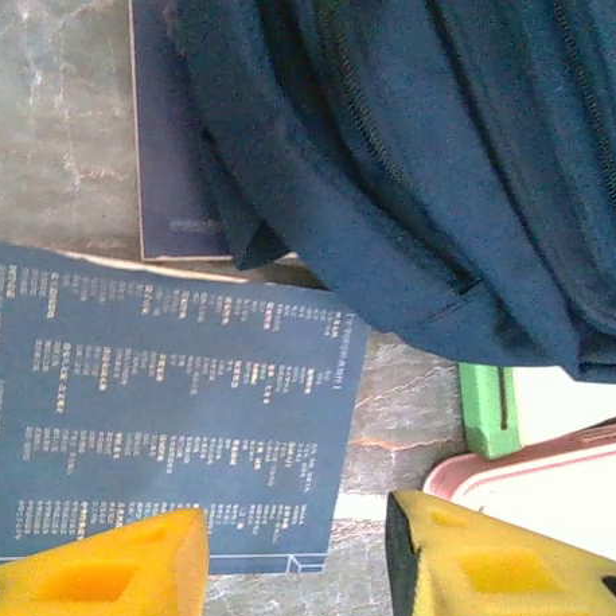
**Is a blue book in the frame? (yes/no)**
Yes.

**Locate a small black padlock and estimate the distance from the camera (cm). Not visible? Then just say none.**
none

